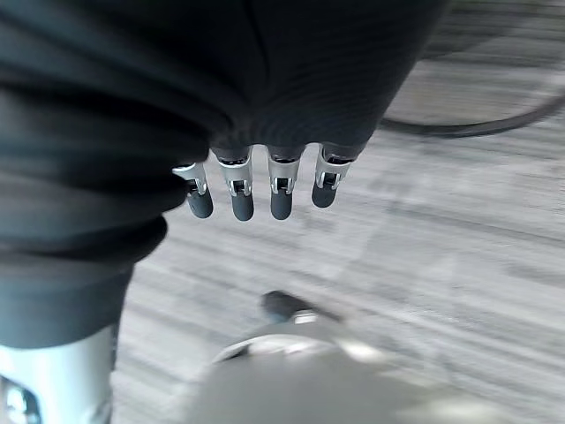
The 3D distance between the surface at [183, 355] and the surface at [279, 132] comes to 0.768 m.
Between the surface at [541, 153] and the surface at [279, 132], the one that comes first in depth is the surface at [279, 132].
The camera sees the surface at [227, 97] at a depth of 0.062 m.
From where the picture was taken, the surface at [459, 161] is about 0.527 m away.
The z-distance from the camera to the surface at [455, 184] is 0.529 m.
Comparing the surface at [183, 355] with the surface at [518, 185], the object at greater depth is the surface at [183, 355].
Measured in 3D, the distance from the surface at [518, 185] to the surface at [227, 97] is 0.634 m.
